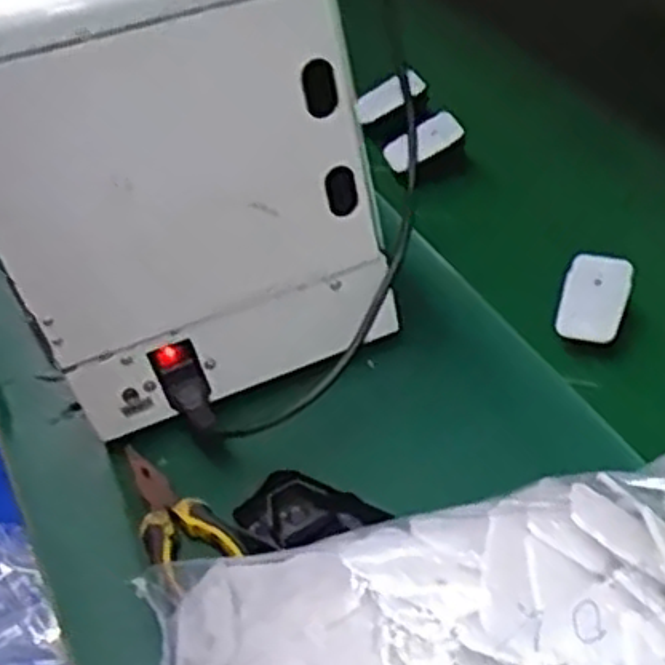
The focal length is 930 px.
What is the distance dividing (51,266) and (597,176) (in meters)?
1.421

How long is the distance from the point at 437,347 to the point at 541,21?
3.497 feet

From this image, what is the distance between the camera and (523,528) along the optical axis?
16.31 inches

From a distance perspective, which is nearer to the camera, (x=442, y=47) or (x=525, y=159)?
(x=442, y=47)

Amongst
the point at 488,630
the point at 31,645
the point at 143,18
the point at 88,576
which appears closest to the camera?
the point at 488,630

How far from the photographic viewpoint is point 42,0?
50.0 cm

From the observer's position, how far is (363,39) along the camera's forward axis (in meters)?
1.433

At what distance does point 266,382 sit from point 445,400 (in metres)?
0.140

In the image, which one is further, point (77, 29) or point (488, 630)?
point (77, 29)

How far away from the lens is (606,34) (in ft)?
5.386

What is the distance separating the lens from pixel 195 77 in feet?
1.714

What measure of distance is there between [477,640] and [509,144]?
56.26 inches

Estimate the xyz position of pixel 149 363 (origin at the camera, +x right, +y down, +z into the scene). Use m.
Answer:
(-0.107, 0.022, 0.602)

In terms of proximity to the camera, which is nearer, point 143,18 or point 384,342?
point 143,18

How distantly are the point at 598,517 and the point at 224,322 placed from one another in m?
0.279

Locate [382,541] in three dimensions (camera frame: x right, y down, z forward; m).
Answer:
(0.023, 0.096, 0.424)

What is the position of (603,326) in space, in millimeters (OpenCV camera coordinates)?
(189, -4, 636)

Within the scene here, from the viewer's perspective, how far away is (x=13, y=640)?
2.306ft

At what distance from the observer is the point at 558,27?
1598 millimetres

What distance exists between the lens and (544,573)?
399 millimetres

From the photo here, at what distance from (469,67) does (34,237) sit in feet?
3.740

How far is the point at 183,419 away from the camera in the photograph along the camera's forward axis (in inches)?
24.87

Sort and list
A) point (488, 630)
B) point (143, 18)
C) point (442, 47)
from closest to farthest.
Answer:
point (488, 630), point (143, 18), point (442, 47)
